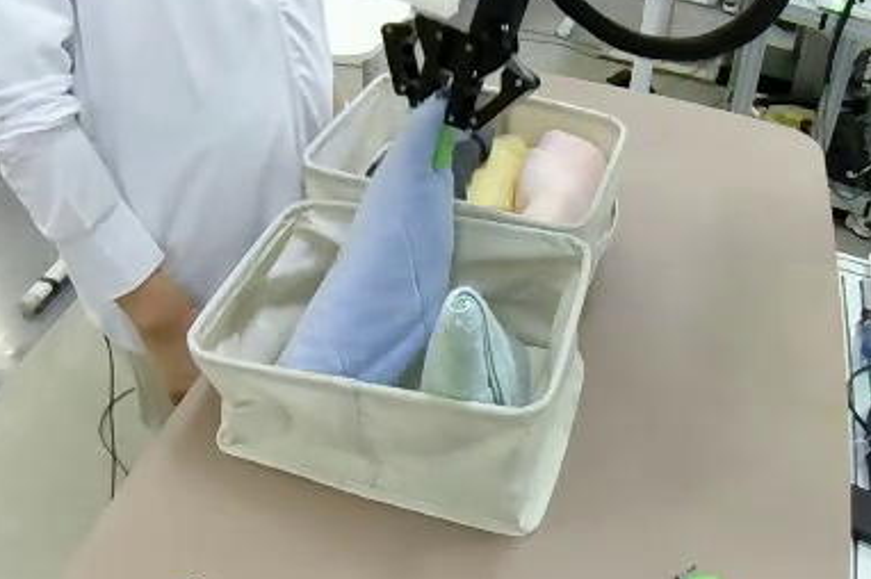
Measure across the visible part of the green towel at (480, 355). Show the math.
True size ≈ 6.5 cm
Edge pixels: (473, 400), (489, 305)
Apparent size = √((489 − 473)² + (400 − 305)²) = 96 px
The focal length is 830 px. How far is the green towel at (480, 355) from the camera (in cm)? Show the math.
Depth = focal length × true size ÷ apparent size = 830 × 6.5 ÷ 96 = 56.2 cm
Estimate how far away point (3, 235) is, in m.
2.390
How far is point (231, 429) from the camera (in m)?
0.673
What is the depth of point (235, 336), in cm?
70.7
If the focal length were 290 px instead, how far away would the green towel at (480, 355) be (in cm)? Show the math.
Depth = focal length × true size ÷ apparent size = 290 × 6.5 ÷ 96 = 19.6 cm
